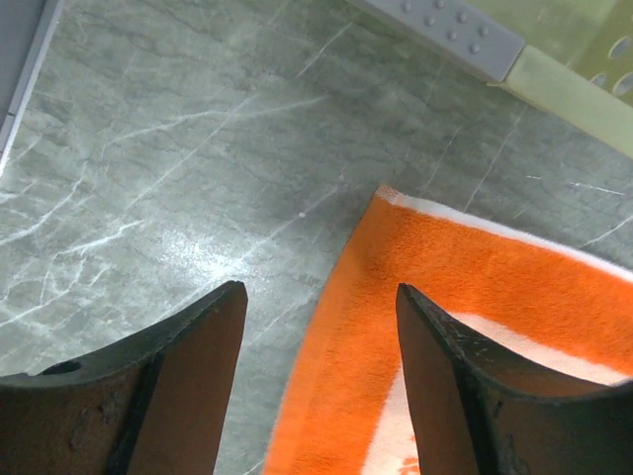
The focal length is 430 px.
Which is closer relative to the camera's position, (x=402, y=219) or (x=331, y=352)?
(x=402, y=219)

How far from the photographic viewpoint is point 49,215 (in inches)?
7.87

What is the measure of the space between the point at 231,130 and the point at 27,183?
9.5 centimetres

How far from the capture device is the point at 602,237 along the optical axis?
0.206m

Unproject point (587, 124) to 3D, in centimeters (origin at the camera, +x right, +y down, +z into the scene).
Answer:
(7.1, -3.0, 10.7)

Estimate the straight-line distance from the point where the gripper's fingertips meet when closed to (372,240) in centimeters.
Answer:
6.1

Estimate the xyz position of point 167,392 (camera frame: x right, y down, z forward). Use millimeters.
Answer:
(-28, 30, 83)

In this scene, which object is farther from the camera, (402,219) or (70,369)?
(402,219)

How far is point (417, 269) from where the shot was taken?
0.205 m

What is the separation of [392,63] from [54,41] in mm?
138

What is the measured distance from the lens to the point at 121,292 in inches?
8.37

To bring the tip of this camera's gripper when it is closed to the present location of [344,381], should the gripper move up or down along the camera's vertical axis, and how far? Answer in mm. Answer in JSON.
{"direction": "down", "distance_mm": 58}

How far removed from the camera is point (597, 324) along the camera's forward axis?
21.6 centimetres

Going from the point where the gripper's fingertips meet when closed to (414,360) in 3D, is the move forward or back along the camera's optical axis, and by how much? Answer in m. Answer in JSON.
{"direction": "back", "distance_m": 0.037}

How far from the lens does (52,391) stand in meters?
0.052

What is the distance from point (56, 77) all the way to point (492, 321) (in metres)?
0.228

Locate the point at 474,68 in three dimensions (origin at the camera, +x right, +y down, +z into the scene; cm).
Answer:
(3.9, -4.2, 10.4)

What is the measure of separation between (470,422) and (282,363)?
17.0 centimetres

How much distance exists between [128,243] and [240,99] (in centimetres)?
8.6

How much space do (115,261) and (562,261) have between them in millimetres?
219

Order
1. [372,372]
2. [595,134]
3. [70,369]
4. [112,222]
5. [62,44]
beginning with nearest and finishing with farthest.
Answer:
1. [70,369]
2. [595,134]
3. [62,44]
4. [112,222]
5. [372,372]

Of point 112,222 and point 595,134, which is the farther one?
point 112,222

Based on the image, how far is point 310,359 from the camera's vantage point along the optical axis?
0.735 ft

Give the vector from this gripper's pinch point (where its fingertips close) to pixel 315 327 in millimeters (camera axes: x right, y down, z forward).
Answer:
(-2, 27, 70)

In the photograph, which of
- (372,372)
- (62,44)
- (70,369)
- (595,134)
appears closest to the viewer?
(70,369)

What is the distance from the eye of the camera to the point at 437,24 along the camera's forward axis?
0.327 ft

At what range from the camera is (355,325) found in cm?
21.5
